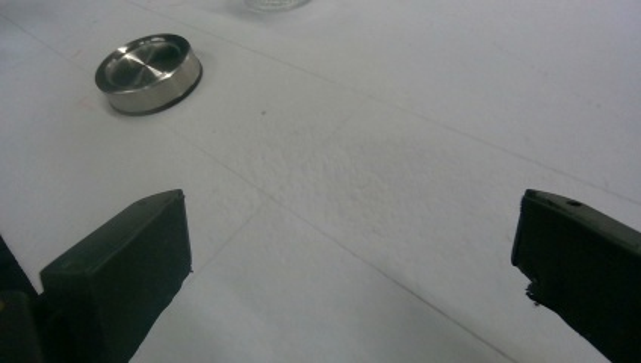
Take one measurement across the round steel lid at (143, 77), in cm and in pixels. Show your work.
Actual span ~ 6.6 cm
Edges: (106, 96), (192, 53)
Apparent span = sqrt((192 - 106)**2 + (96 - 53)**2) = 96 px
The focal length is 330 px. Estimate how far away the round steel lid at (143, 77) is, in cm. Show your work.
Depth = focal length * actual span / apparent span = 330 * 6.6 / 96 = 22.7 cm
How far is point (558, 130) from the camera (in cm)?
17.9
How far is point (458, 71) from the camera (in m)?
0.22
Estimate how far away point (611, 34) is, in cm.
21.8
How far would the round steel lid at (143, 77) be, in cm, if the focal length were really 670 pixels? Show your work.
Depth = focal length * actual span / apparent span = 670 * 6.6 / 96 = 46.1 cm
